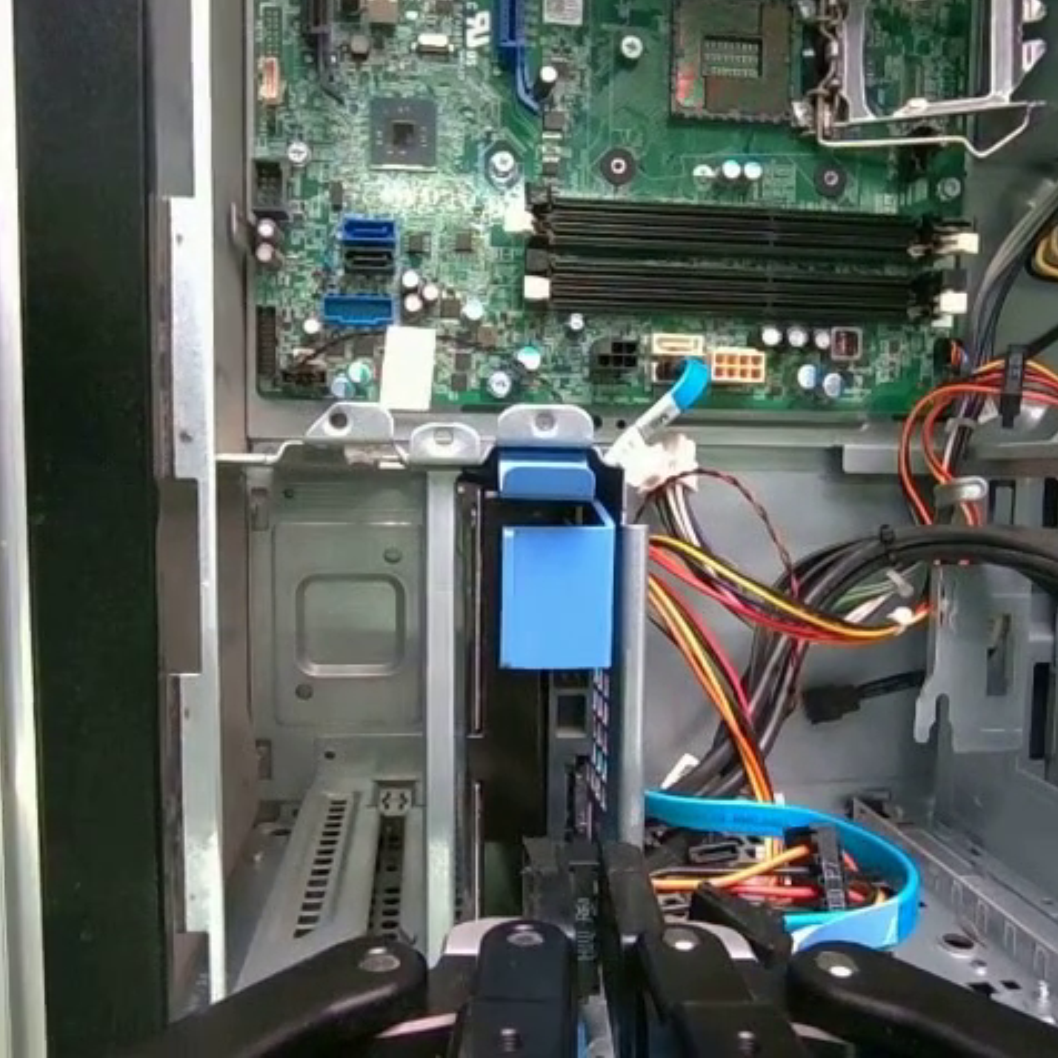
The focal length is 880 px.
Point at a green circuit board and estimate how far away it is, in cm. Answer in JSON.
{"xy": [394, 92], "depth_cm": 28.3}
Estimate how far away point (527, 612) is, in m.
0.159
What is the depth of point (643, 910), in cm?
12.2
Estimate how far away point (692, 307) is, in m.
0.293
